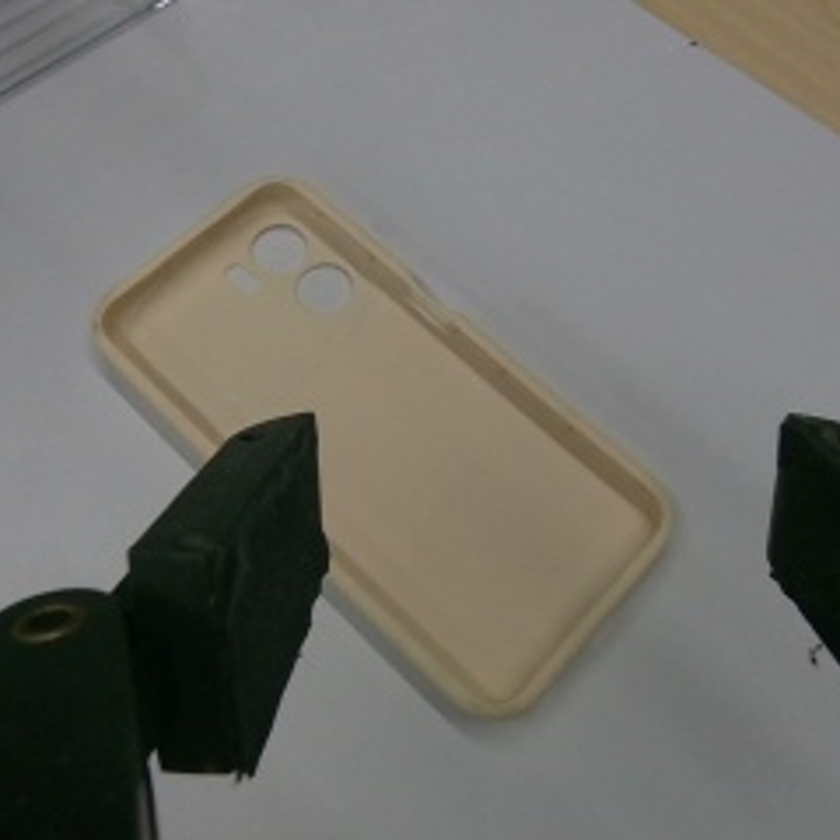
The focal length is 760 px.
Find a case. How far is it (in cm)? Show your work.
Pixel: (386, 435)
Edges: (163, 259), (594, 628)
Apparent size = sqrt((594 - 163)^2 + (628 - 259)^2) = 567 px
Physical size: about 16.9 cm
Depth = focal length * physical size / apparent size = 760 * 16.9 / 567 = 22.7 cm
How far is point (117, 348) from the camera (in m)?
0.222
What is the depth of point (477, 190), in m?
0.257
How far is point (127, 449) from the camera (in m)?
0.217
